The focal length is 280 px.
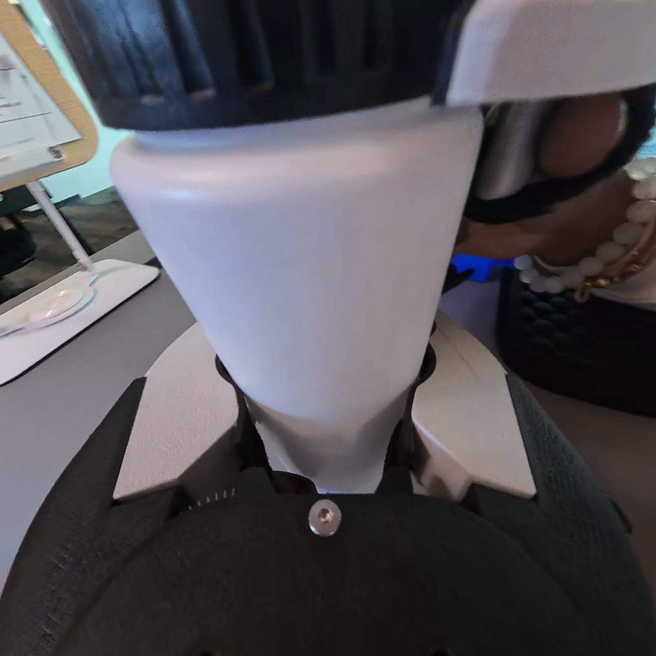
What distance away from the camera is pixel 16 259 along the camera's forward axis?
4.365 feet

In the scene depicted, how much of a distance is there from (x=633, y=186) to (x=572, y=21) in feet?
0.57

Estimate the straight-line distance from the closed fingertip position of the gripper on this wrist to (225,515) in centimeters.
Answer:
10.5

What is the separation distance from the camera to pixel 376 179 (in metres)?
0.04

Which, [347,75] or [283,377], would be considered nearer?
[347,75]

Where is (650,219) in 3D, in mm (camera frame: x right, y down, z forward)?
(165, -55, 141)

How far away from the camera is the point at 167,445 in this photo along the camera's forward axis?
0.07 metres

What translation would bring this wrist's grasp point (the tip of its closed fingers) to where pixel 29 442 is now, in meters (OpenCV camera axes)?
(-0.250, 0.106, 0.088)

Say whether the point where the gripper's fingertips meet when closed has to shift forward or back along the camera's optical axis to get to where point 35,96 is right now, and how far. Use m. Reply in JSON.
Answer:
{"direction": "forward", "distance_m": 0.157}

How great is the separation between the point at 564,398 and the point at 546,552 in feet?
0.63

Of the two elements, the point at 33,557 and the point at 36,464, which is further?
the point at 36,464

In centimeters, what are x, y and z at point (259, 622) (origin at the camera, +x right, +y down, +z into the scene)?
(-1.0, 4.1, 3.8)

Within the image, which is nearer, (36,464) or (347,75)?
(347,75)

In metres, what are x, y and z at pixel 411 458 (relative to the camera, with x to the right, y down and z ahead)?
(0.022, 0.035, 0.073)

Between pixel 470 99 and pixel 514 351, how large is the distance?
220 mm

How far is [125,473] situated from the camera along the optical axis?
6.0 cm

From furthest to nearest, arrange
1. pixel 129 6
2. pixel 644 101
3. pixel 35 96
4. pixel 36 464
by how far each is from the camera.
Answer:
pixel 35 96 → pixel 36 464 → pixel 644 101 → pixel 129 6

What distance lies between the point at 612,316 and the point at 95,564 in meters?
0.31

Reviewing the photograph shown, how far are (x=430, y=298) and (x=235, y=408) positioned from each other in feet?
0.19

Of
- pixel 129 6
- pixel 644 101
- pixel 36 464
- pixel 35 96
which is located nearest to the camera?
pixel 129 6

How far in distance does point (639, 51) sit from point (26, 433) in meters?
0.38

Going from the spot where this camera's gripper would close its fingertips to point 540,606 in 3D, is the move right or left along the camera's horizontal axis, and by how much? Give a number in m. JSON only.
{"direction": "right", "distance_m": 0.031}

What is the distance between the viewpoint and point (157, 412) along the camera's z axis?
2.91 inches

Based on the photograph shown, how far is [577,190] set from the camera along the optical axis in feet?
0.22

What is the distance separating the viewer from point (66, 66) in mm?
3507

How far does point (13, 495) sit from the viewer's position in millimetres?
200

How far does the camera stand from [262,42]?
3.1 centimetres
